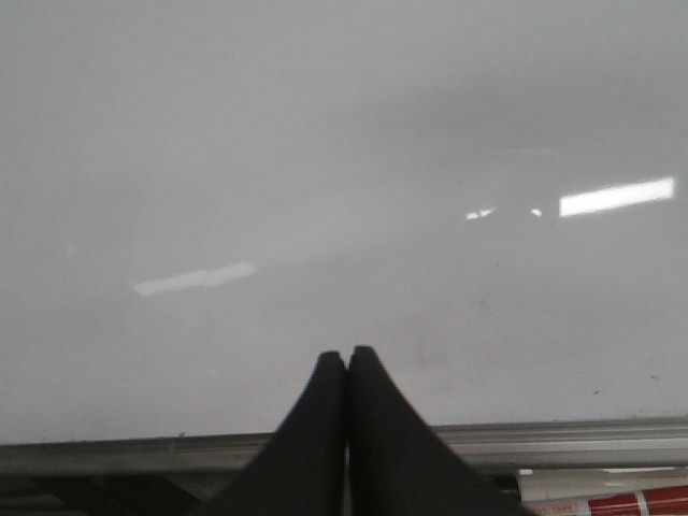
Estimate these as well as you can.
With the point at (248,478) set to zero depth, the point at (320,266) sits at 0.178 metres.
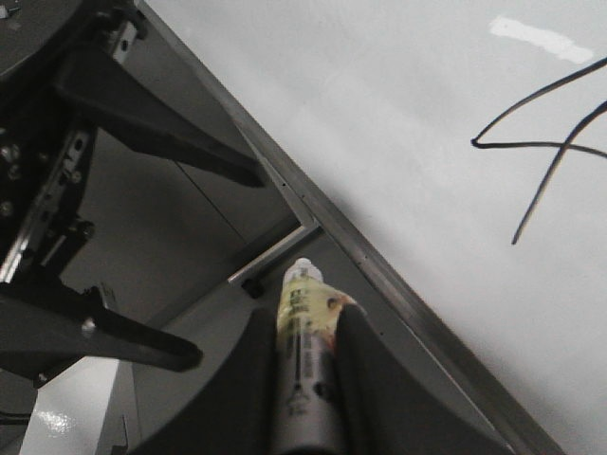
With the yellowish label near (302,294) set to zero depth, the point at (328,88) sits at 0.212 metres.
